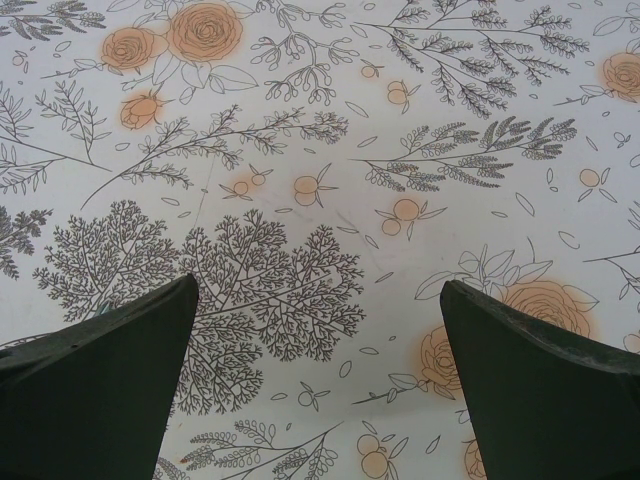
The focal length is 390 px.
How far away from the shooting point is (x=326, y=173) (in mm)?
185

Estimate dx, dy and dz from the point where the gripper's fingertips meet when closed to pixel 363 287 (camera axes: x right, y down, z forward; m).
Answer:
(0.020, 0.002, 0.021)

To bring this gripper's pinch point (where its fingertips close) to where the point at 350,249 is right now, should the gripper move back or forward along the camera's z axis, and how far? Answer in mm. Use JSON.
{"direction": "forward", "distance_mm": 26}

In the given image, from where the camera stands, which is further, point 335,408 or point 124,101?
point 124,101

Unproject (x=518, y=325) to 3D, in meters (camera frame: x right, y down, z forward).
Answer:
(0.048, 0.022, 0.096)

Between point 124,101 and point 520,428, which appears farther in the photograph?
point 124,101

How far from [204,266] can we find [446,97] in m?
0.143

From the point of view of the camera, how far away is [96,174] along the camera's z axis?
0.185 meters

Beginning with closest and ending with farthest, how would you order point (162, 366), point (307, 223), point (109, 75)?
point (162, 366)
point (307, 223)
point (109, 75)

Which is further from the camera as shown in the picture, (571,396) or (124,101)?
(124,101)

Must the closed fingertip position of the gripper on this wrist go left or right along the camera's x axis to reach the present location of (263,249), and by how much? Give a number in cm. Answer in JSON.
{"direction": "left", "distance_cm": 2.4}

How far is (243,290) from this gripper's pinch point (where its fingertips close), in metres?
0.039

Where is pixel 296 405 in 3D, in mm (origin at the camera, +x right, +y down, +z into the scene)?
(-10, 67, 158)

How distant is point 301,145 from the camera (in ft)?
0.619

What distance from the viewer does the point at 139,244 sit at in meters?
0.176

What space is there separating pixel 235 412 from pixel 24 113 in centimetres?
17.8

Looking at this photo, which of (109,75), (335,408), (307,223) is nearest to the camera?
(335,408)

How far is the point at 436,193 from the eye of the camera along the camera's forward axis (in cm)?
18.2

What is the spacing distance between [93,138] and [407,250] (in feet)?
0.524

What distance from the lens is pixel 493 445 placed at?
10.4 centimetres

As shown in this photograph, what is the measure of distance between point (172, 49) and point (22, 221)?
112mm

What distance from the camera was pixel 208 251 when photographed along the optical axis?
0.574 feet

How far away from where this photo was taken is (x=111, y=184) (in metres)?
0.184

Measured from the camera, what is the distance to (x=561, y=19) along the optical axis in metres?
0.209

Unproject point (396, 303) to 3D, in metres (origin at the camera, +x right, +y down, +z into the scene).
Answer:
(0.032, 0.028, 0.169)

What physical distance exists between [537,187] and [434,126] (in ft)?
0.184
